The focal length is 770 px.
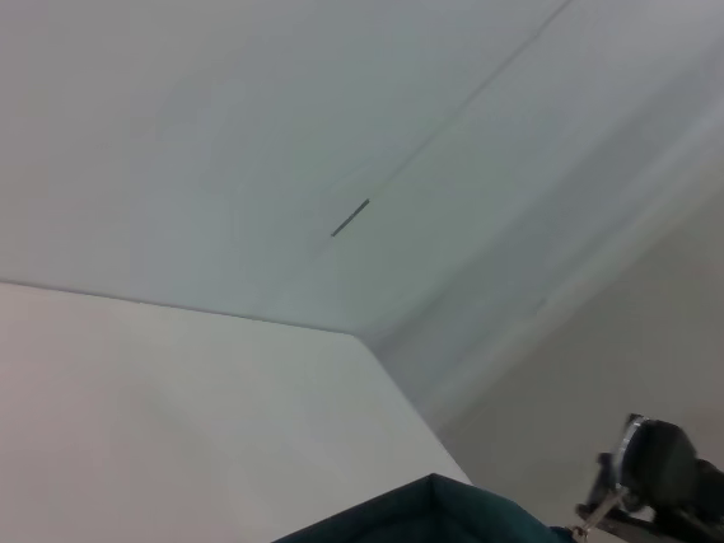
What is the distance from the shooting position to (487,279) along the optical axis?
0.928 metres

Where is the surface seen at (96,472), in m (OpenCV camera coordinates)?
(-0.127, 0.096, 0.375)

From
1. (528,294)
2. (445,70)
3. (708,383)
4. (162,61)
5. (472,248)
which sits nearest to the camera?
(162,61)

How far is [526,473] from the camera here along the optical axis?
4.717 feet

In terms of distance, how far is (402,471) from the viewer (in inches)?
27.56

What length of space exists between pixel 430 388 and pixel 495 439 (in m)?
0.381

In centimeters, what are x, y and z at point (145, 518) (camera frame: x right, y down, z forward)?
(-10.4, 11.9, 38.0)

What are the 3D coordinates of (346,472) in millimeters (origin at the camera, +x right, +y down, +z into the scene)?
(-12, 156, 604)

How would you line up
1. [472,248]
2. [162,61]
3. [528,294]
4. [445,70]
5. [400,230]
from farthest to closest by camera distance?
[528,294], [472,248], [400,230], [445,70], [162,61]

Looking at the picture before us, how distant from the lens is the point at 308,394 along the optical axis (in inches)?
25.69

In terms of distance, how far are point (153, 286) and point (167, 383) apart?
71 millimetres

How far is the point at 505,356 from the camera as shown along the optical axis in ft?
4.237

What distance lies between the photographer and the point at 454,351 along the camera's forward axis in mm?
1072

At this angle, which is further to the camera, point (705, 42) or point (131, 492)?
point (705, 42)

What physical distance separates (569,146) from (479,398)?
0.719m

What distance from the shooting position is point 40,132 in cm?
35.2

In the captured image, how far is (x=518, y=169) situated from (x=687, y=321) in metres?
0.823

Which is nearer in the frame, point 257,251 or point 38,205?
point 38,205

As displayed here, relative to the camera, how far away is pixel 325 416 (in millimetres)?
647

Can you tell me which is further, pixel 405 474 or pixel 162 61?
pixel 405 474

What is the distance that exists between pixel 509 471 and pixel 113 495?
3.836 feet

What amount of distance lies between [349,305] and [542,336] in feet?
2.305

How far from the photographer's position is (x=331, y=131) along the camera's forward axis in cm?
48.6
